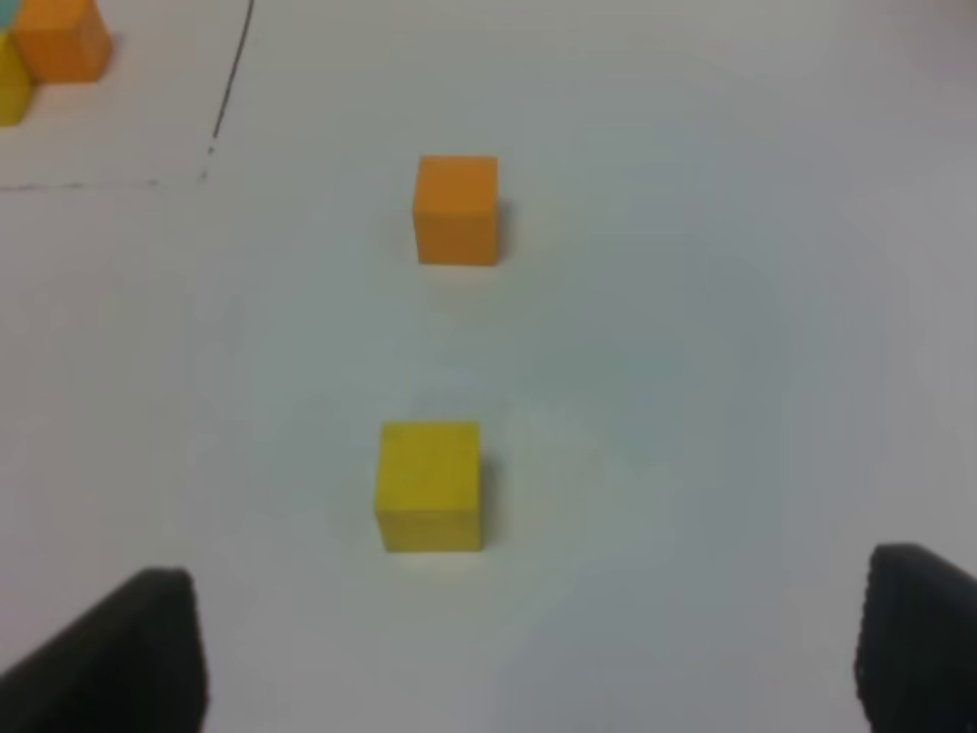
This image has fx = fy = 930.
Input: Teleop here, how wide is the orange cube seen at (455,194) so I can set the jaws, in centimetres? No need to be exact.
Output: 4 cm
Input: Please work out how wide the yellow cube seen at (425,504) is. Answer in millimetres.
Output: 38 mm
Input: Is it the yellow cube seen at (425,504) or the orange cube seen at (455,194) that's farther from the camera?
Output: The orange cube
